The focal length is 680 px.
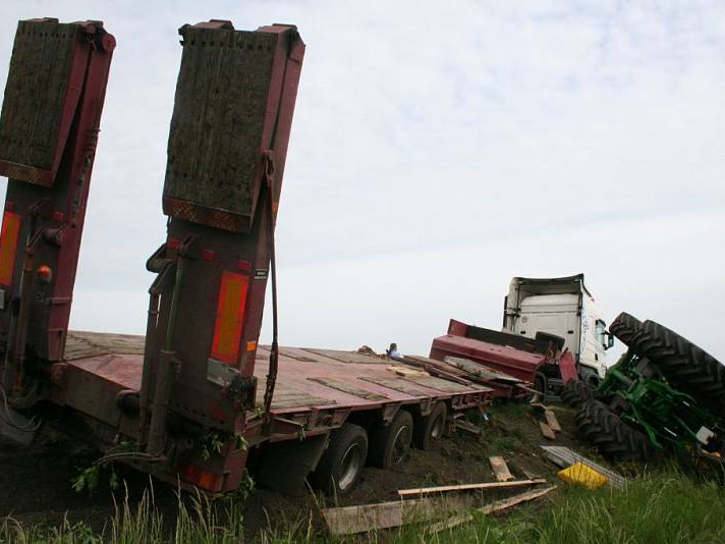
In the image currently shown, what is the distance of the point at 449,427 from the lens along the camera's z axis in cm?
940

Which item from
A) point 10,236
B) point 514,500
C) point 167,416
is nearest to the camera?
point 167,416

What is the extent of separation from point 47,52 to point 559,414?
35.0 feet

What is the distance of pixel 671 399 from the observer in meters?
10.3

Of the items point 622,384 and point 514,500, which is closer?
point 514,500

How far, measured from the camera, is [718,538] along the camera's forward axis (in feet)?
17.0

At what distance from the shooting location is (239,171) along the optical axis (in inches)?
184

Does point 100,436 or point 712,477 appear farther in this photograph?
point 712,477

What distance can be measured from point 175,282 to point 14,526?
192 cm

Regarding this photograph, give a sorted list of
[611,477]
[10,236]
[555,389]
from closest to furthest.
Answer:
1. [10,236]
2. [611,477]
3. [555,389]

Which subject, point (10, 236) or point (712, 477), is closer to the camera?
point (10, 236)

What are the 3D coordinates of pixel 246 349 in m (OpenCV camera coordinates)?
(-0.79, 0.53, 4.67)

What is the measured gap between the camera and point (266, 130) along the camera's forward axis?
182 inches

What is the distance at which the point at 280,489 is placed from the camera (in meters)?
5.74

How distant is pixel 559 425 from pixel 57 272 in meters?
9.35

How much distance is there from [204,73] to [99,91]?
3.93 ft

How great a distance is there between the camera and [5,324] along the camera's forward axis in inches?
229

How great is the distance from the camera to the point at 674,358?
397 inches

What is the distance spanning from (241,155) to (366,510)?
3103 mm

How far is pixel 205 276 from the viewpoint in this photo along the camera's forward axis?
4.90 metres

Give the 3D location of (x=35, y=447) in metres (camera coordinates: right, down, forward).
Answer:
(-3.07, 1.65, 6.42)

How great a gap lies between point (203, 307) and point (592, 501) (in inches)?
146

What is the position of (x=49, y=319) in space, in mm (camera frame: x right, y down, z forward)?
(-2507, 379, 5488)
